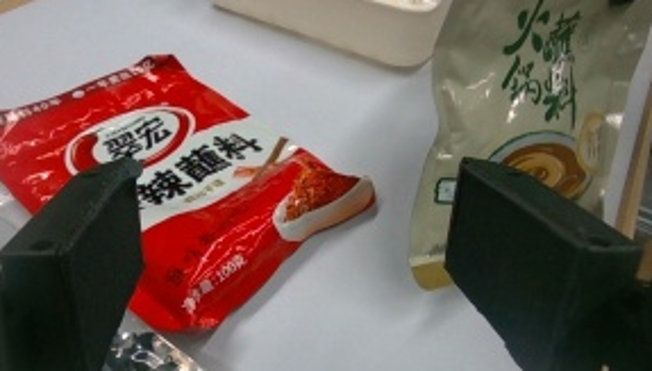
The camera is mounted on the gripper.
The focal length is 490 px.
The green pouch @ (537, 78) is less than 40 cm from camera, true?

yes

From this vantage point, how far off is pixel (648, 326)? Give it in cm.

~7.3 cm

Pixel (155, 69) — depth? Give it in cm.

~35.9 cm

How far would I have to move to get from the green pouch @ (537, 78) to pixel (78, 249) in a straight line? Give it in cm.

~21.5 cm

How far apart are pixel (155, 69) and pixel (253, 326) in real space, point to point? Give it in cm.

~22.6 cm

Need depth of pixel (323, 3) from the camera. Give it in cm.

~38.8 cm

